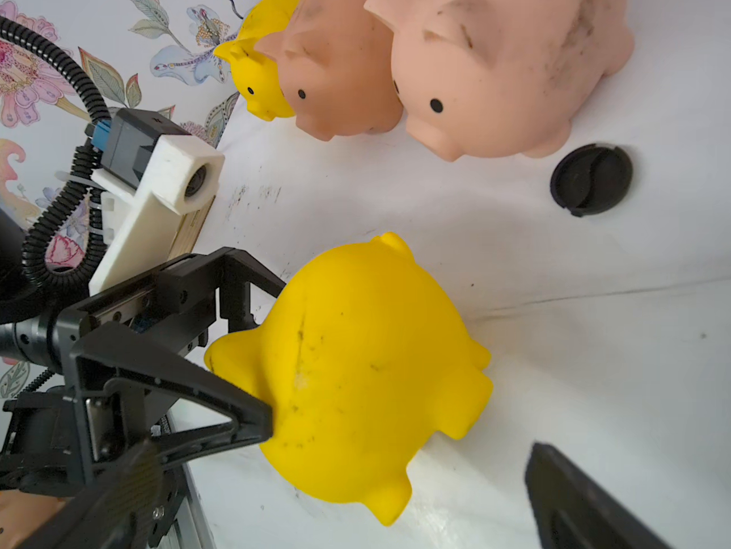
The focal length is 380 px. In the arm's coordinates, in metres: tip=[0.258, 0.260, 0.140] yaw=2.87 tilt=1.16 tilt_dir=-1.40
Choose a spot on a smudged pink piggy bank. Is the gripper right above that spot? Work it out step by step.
Smudged pink piggy bank: at (330, 50)
Going straight down, the gripper lands at: (537, 480)
Gap right in the picture: about -0.046 m
Gap up in the picture: about 0.238 m
Picture right, in the arm's axes = (cos(yaw), sin(yaw)) = (cos(2.87), sin(2.87)) = (-0.963, 0.268)
Picture up, in the arm's axes = (-sin(yaw), cos(yaw)) = (-0.268, -0.963)
Move = gap right * picture right + gap up * picture up = -0.046 * (-0.963, 0.268) + 0.238 * (-0.268, -0.963) = (-0.019, -0.242) m
New position = tip + move = (0.258, 0.260) + (-0.019, -0.242) = (0.239, 0.018) m
Length of the move = sqrt((-0.019)^2 + (-0.242)^2) = 0.243 m
Lined up (within 0.02 m)? 0.243 >= 0.02, so no
